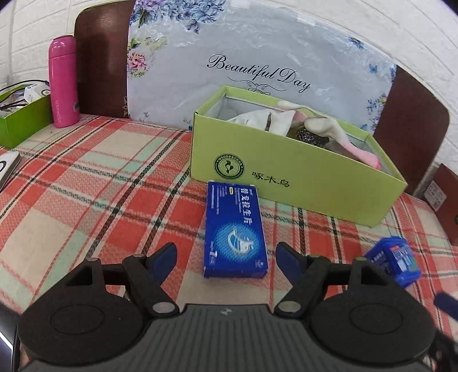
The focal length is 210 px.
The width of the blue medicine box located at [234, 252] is 5.5 cm.
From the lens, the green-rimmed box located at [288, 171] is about 23.0 cm away.
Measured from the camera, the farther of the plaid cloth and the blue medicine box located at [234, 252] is the plaid cloth.
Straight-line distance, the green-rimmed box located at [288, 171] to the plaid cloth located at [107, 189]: 21.4 cm.
